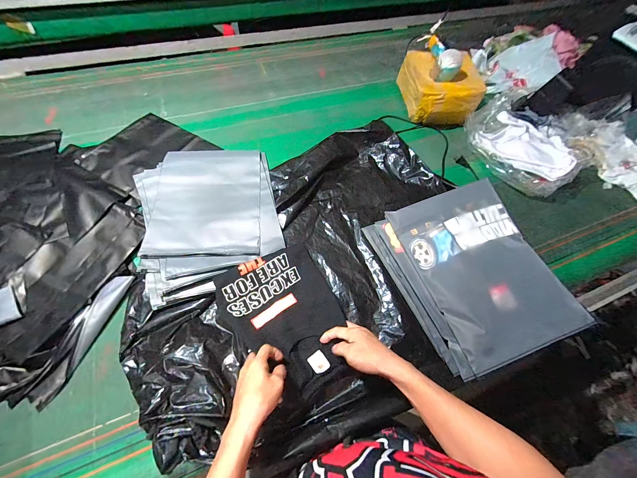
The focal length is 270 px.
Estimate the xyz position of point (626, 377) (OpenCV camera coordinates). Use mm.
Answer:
(1820, 820, 1596)

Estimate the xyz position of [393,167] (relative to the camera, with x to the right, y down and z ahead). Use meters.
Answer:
(0.218, -0.208, 0.787)

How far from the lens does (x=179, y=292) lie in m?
0.56

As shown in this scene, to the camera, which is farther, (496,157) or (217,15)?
(217,15)

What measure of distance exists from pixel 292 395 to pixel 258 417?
13.7 centimetres

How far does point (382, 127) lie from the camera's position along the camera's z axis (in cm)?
78.0

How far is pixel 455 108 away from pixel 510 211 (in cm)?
36.8

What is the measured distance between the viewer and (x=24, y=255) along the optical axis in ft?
1.95

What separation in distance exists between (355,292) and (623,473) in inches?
42.23

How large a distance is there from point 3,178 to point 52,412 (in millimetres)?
594

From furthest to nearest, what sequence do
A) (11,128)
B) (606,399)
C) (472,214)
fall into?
(606,399), (11,128), (472,214)

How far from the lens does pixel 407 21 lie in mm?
1217

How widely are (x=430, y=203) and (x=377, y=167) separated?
10.28 inches

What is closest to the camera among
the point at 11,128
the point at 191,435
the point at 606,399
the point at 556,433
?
the point at 191,435

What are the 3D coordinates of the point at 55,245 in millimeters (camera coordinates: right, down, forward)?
(-595, 15, 611)

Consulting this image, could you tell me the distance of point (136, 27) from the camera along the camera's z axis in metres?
1.48

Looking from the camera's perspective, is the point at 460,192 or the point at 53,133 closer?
the point at 460,192

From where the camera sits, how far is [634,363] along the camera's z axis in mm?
1628

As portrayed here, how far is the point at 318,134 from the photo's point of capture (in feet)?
2.65

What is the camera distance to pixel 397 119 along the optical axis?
3.018 feet

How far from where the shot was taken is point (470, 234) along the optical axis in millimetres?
545

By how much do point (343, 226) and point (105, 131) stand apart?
780 mm

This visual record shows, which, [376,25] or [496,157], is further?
[376,25]
